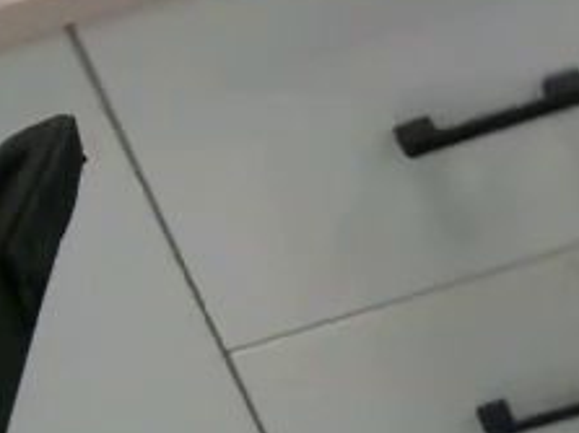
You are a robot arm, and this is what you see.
Of the surface at (385, 257) and the surface at (364, 35), the one in front from the camera's view is the surface at (364, 35).
The depth at the surface at (167, 66) is 40 cm.
From the viewpoint of this photo, the surface at (138, 211) is 44 cm away.
In this image, the depth of the surface at (520, 60) is roughly 41 cm.
